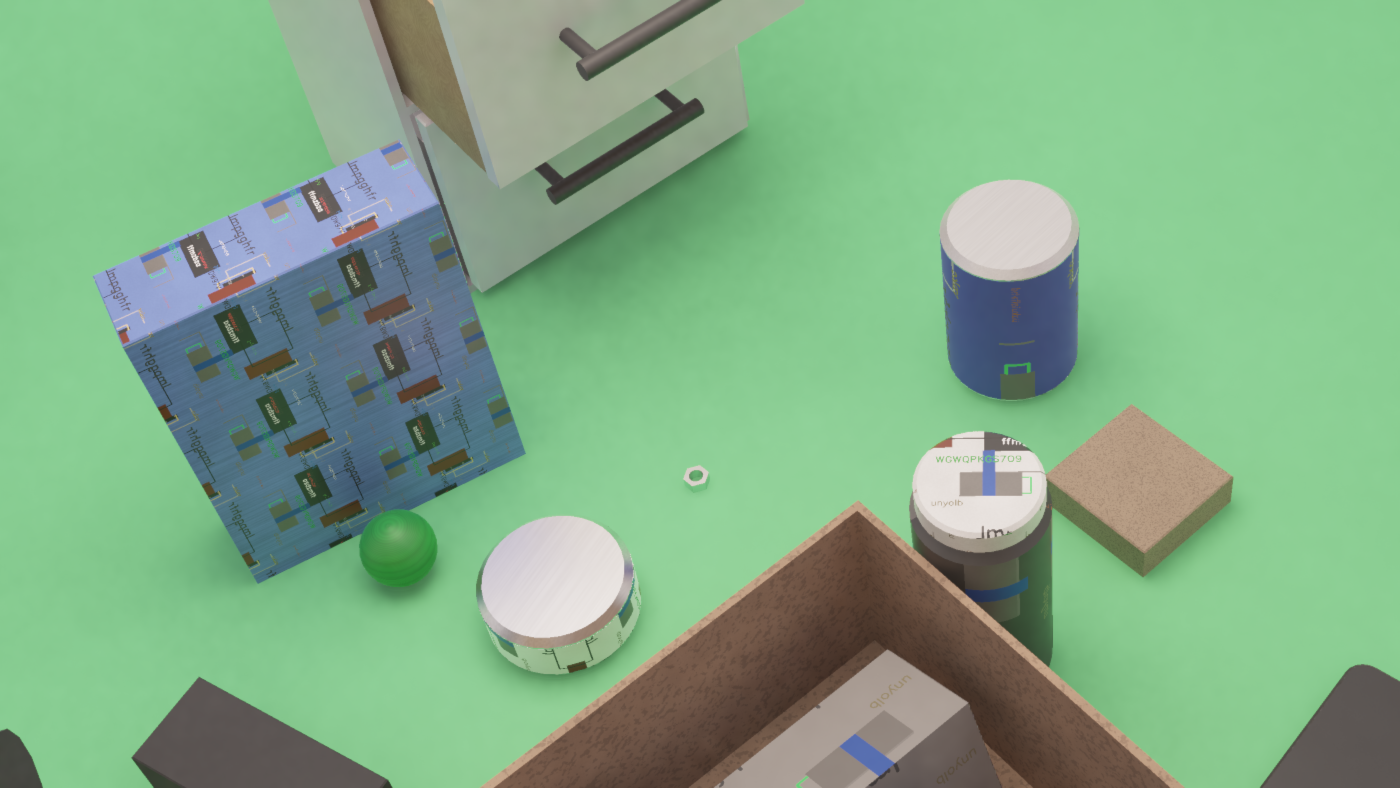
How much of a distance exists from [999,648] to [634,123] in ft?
1.51

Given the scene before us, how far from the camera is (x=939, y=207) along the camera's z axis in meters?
1.21

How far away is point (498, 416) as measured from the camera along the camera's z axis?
3.616 ft

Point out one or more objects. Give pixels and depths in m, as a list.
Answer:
- can [559, 594]: 1.028 m
- nut [697, 484]: 1.096 m

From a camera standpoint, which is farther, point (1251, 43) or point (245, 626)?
point (1251, 43)

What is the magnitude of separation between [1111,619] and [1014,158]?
1.125ft

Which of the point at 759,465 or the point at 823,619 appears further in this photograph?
the point at 759,465

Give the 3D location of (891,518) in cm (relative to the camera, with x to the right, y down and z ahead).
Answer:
(10.5, 6.8, 107.1)

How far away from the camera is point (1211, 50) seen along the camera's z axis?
1266 mm

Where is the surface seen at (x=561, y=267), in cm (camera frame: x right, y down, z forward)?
(-8.7, -7.9, 122.6)

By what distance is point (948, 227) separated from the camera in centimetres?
105.1

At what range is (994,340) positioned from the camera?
106.7cm

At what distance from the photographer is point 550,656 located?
3.343 ft

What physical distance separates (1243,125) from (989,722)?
1.531 ft

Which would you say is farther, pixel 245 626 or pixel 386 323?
pixel 245 626

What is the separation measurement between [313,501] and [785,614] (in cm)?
29.1

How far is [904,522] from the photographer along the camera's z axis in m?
1.07

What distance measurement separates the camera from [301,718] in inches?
41.11
